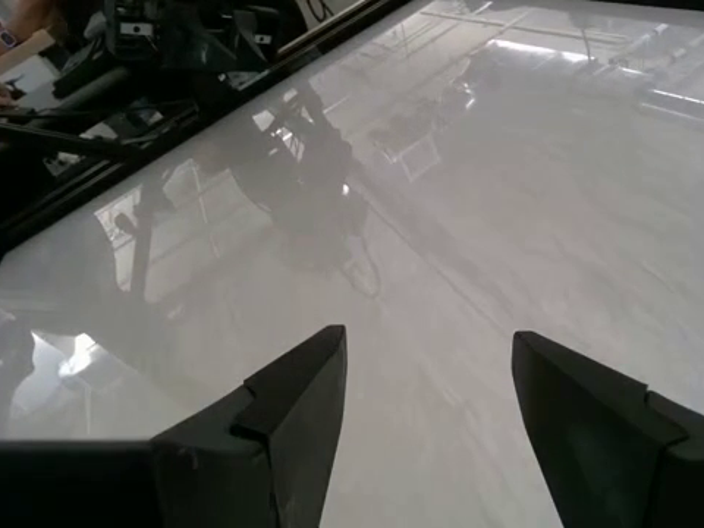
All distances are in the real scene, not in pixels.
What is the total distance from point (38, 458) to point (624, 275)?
215mm

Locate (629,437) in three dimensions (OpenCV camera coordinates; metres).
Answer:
(0.036, 0.023, 0.059)

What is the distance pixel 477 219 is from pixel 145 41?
1.287 feet

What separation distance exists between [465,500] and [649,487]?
0.122m

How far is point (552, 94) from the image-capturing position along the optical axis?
329 mm

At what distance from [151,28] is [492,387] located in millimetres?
470

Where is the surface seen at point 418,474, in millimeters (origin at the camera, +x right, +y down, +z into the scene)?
(26, 80, 179)

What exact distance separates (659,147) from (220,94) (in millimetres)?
574

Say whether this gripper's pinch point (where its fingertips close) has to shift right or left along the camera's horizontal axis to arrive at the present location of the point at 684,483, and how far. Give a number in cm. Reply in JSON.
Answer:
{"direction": "right", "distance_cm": 1.9}

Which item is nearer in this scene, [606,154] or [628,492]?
[628,492]

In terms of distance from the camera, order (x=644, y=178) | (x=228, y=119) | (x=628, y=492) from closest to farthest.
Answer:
(x=628, y=492)
(x=644, y=178)
(x=228, y=119)

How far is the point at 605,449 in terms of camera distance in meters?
0.065

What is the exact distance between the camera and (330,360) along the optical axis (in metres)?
0.088

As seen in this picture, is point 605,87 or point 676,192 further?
point 605,87

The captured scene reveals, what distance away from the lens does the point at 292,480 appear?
68mm

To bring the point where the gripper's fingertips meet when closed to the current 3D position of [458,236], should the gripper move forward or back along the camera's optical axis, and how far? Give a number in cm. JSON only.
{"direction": "forward", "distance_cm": 15.9}

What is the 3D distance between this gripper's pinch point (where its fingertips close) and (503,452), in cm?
8.8

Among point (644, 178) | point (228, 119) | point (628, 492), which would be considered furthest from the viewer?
point (228, 119)

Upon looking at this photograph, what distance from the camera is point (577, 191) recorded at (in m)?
0.248

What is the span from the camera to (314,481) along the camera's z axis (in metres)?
0.080

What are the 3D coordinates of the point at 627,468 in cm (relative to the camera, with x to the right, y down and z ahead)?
(3.7, 2.7, 6.0)

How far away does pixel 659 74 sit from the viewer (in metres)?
0.288

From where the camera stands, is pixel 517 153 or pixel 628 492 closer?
pixel 628 492

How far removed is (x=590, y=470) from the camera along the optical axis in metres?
0.070

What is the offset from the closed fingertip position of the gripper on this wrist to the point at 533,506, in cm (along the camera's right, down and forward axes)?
(4.2, 6.2, 4.5)

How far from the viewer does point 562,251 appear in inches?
8.79

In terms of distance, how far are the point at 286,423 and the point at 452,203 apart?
246 mm
